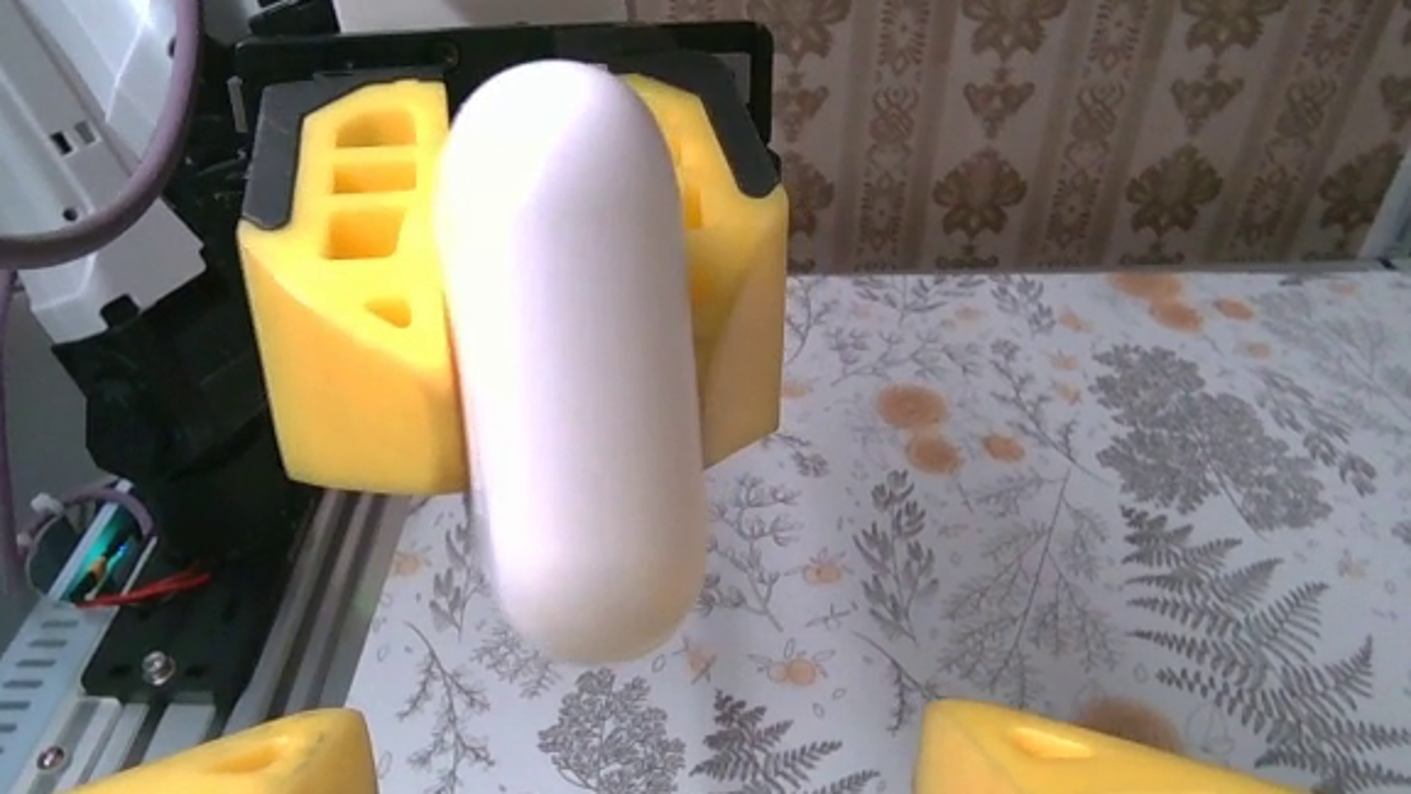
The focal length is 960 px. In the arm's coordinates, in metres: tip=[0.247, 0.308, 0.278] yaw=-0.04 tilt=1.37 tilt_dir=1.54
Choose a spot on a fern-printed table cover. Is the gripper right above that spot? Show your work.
Fern-printed table cover: at (1049, 496)
Spot straight below the gripper: (646, 751)
Error right in the image ≈ 0.207 m
Error up in the image ≈ 0.301 m
Image right, in the arm's axes = (cos(yaw), sin(yaw)) = (cos(-0.04), sin(-0.04)) = (0.999, -0.040)
Image up, in the arm's axes = (-sin(yaw), cos(yaw)) = (0.040, 0.999)
Move = error right × image right + error up × image up = 0.207 × (0.999, -0.040) + 0.301 × (0.040, 0.999) = (0.219, 0.292) m
Goal = tip + move = (0.247, 0.308) + (0.219, 0.292) = (0.466, 0.600) m
Length of the move = √(0.219² + 0.292²) = 0.365 m
Lined up (within 0.02 m)? 0.365 ≥ 0.02, so no
